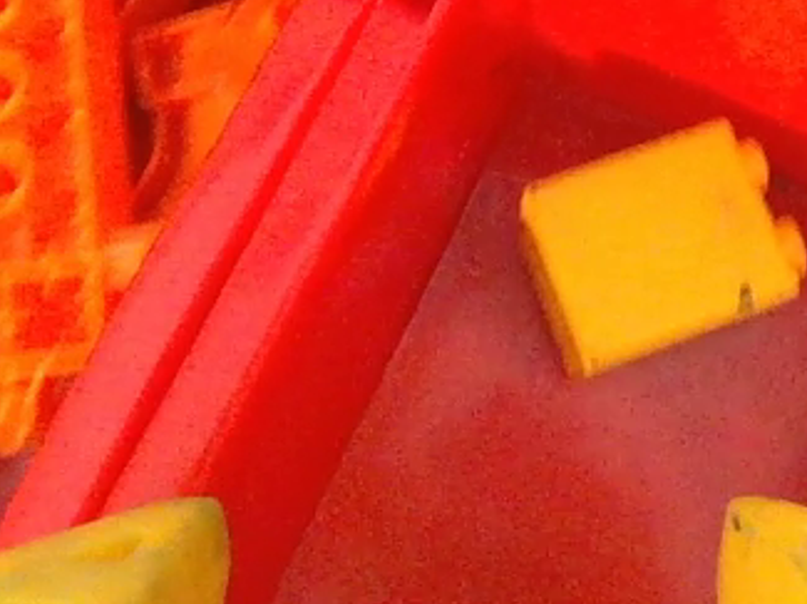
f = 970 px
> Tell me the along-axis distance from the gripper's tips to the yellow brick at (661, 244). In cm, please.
~7.4 cm
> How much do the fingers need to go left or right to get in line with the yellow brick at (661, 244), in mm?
right by 32 mm
